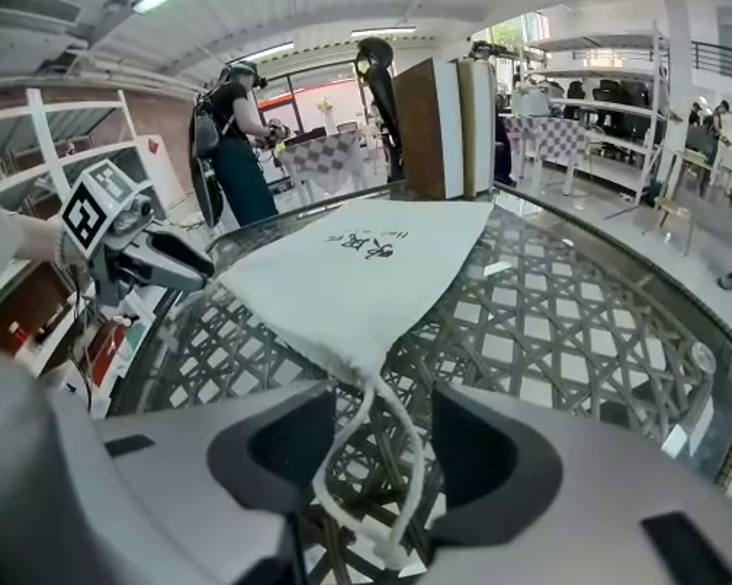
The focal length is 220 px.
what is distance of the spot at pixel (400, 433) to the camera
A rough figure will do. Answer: 13 centimeters.
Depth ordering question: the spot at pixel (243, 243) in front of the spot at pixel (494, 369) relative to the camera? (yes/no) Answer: no
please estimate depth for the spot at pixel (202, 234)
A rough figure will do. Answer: I'd estimate 200 centimeters.
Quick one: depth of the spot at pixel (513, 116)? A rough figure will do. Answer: That's 137 centimeters.
